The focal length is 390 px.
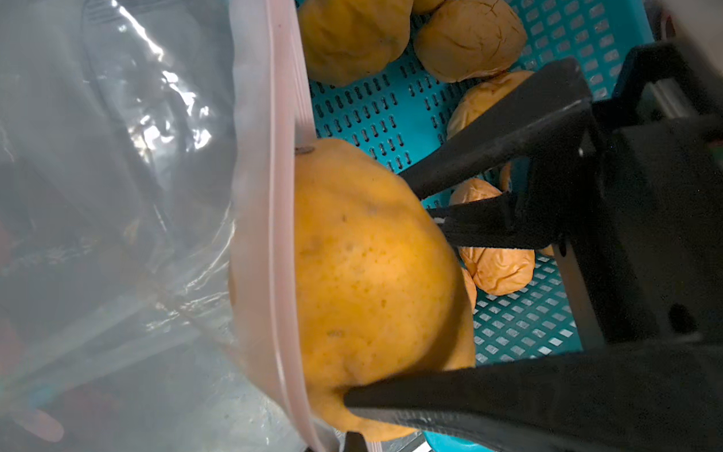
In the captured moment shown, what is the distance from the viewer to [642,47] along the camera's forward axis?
0.103 m

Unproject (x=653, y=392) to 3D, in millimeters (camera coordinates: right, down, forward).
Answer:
(49, 26, 67)

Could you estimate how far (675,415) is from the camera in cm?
6.4

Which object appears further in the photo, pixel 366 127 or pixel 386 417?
pixel 366 127

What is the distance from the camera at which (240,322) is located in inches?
3.54

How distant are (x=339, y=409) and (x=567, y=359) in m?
0.063

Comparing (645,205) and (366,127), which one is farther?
(366,127)

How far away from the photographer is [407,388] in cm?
9.6

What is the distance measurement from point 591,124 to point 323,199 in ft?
0.256

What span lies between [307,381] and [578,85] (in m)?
0.107

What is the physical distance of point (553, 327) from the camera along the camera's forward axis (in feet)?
0.908

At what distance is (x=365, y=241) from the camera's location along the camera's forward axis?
0.099 m

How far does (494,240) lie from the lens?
0.151m

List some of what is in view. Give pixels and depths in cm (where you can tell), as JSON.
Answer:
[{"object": "pink zip strip", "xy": [272, 212]}, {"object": "orange potato", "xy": [374, 283], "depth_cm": 9.9}]

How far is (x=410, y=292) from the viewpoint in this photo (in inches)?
4.04

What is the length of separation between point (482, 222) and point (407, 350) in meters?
0.069

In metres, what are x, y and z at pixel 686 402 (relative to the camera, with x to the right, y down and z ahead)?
(0.052, 0.027, 0.064)
